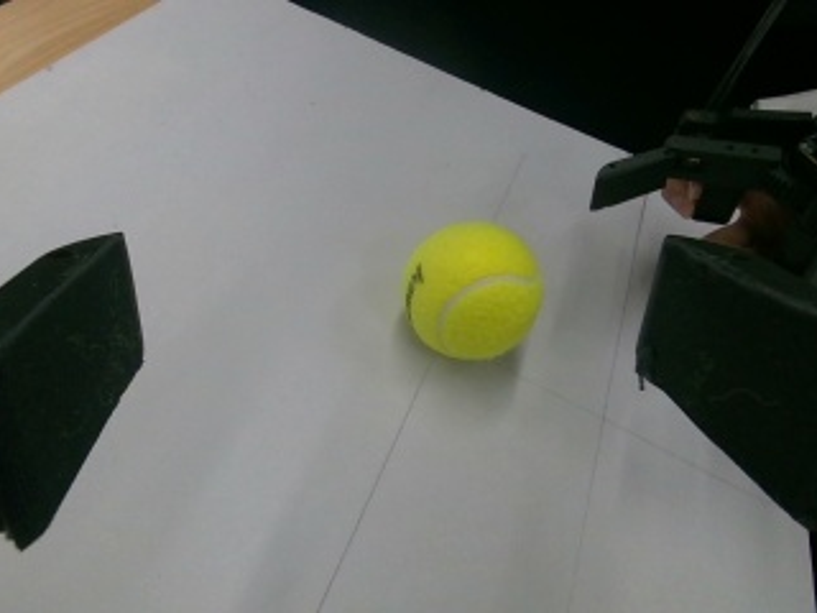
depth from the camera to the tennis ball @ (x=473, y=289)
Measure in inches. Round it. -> about 10 in
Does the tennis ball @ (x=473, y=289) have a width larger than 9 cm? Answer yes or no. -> no
